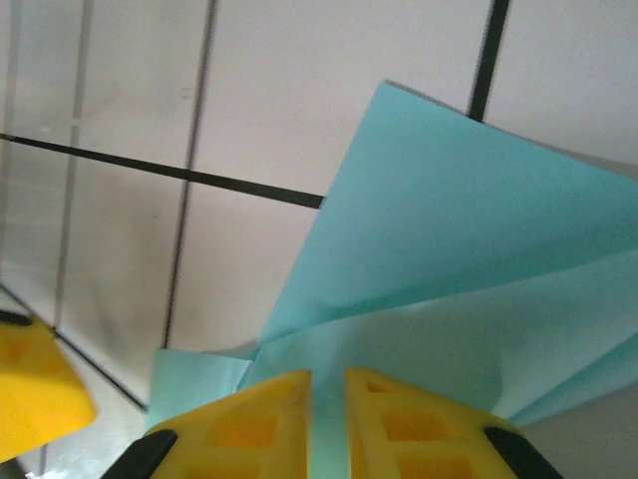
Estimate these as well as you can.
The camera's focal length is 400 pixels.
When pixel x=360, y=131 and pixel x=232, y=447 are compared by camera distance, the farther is pixel x=360, y=131.
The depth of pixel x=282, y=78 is 12 centimetres.
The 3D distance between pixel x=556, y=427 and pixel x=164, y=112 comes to 16 centimetres.
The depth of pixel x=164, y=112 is 16 centimetres.
